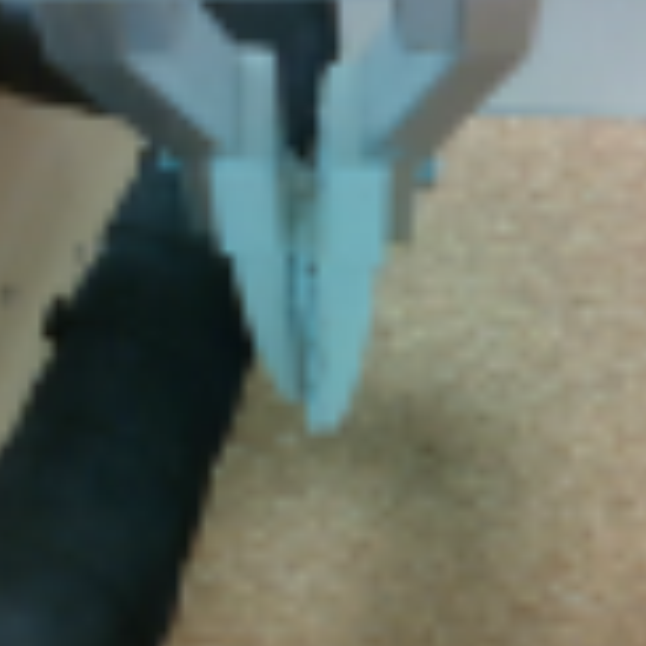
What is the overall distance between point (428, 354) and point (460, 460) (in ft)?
0.137

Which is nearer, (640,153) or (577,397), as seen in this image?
(577,397)

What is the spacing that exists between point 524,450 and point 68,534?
13.3 centimetres

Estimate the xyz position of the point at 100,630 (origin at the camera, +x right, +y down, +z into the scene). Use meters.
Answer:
(-0.056, 0.077, 0.279)

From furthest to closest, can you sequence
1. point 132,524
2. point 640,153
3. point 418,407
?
point 640,153 > point 418,407 > point 132,524

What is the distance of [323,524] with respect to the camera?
32.0 centimetres

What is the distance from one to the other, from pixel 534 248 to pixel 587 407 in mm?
69

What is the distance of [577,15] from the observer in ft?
1.273

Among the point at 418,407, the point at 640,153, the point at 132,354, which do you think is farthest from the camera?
the point at 640,153

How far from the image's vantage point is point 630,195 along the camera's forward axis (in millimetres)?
394

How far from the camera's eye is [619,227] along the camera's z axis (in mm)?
384

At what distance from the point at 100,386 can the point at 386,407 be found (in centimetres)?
8.8

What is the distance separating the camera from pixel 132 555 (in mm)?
293

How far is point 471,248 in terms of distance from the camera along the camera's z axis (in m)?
0.385

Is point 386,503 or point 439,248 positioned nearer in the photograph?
point 386,503

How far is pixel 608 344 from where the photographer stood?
1.155ft

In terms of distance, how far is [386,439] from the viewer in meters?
0.337

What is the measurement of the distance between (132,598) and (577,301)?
172mm

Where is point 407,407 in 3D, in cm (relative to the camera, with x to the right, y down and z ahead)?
(2.6, 2.6, 34.4)

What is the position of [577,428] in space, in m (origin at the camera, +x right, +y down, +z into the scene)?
(0.076, 0.032, 0.333)

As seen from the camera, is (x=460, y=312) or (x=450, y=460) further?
(x=460, y=312)

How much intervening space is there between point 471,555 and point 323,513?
0.045m

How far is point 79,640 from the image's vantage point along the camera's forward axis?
0.899 feet
